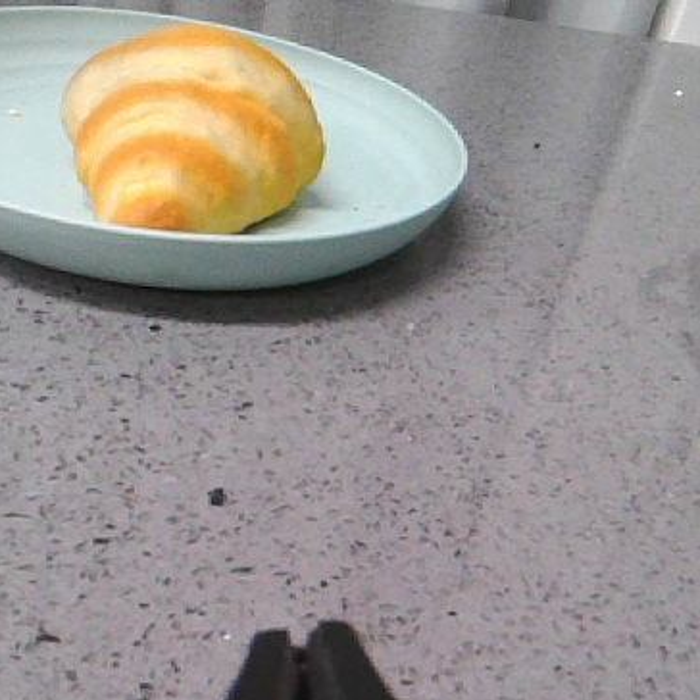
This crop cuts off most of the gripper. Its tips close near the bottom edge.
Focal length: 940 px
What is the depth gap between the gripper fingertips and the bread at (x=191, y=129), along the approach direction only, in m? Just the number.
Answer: 0.189
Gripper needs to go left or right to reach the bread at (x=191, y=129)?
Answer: left
